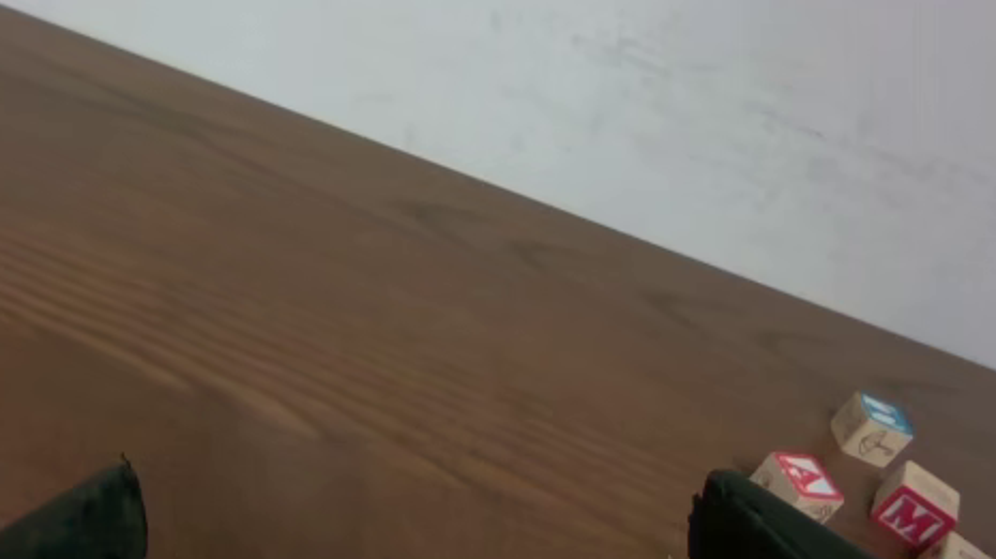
forward TCP travel left to the cream cube at (870, 427) (millimeters): 269
fingertips to the small alphabet block at (793, 474) (millimeters): 334
the cream cube at (870, 427) lateral position vs fingertips (millimeters; use signs: + is right): 279
